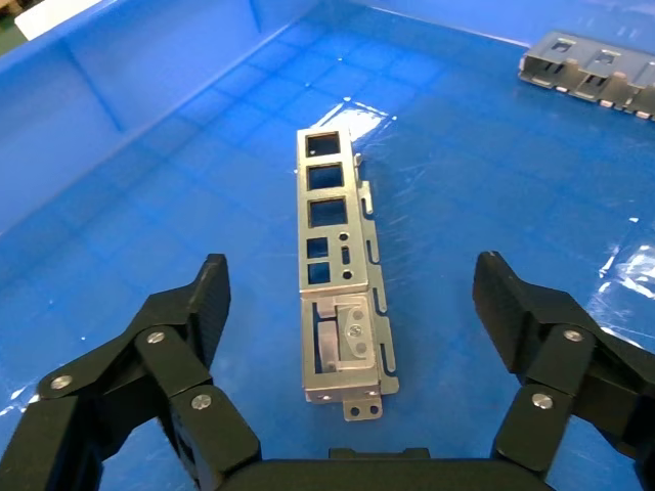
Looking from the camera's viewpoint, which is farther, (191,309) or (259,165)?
(259,165)

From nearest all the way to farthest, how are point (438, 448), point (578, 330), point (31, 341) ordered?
point (578, 330)
point (438, 448)
point (31, 341)

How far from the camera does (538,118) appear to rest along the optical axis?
0.232 m

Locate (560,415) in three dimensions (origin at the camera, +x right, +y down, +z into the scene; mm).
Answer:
(43, 32, 82)

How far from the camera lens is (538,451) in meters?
0.075

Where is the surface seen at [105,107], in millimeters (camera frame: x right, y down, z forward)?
(-124, -77, 249)

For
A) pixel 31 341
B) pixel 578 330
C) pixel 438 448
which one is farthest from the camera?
pixel 31 341

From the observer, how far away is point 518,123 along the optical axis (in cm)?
23.2

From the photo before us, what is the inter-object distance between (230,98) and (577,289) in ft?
0.714

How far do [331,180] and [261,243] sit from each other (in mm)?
45

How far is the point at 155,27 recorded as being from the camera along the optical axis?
0.251 metres

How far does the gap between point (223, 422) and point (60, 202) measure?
0.213 meters

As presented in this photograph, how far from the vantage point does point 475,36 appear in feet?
0.918

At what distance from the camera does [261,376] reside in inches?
6.85

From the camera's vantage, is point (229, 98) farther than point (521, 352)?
Yes

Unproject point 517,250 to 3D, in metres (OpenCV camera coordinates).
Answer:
(0.081, 0.002, 0.190)

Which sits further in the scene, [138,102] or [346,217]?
[138,102]

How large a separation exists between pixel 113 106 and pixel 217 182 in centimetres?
7.9

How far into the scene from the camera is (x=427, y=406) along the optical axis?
0.160 metres

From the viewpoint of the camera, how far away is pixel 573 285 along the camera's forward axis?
0.178m

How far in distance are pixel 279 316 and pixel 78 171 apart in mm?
156

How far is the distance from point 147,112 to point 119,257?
0.329ft

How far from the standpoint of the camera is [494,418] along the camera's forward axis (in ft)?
0.506
